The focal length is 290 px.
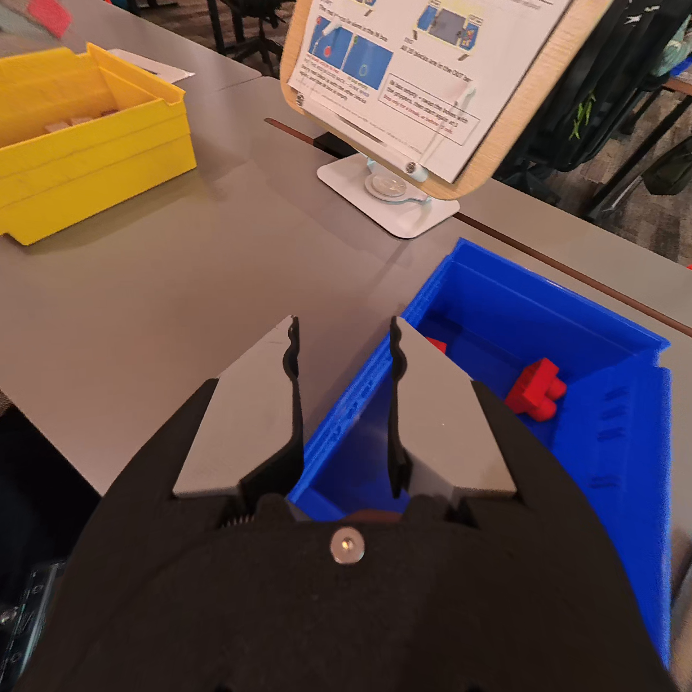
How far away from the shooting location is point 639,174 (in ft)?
5.256

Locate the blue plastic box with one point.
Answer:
[543, 299]

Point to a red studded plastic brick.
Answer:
[535,389]

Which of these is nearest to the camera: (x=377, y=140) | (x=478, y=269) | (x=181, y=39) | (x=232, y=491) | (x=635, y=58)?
(x=232, y=491)

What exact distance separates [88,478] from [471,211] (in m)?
0.626

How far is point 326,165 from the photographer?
1.746 feet

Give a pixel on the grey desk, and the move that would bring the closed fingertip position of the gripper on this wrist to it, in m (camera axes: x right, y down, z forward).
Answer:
(187, 292), offset (-0.195, -0.052, 0.206)

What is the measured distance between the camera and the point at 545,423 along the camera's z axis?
31.7 cm

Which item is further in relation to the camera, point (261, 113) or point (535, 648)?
point (261, 113)

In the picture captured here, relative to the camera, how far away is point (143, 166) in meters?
0.417

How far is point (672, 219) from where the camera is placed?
81.57 inches

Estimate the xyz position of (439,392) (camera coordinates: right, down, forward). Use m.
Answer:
(0.028, 0.014, 0.088)

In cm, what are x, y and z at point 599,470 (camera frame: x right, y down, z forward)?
(20.9, 10.3, 24.0)

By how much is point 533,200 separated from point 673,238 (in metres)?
2.344

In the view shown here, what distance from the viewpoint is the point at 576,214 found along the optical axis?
1968 millimetres

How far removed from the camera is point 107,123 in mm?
350

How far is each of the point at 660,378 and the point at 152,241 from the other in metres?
0.574

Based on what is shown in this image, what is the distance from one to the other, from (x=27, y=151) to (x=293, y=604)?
0.492 metres

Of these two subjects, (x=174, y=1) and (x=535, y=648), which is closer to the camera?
(x=535, y=648)

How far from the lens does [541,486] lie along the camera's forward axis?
0.063 meters
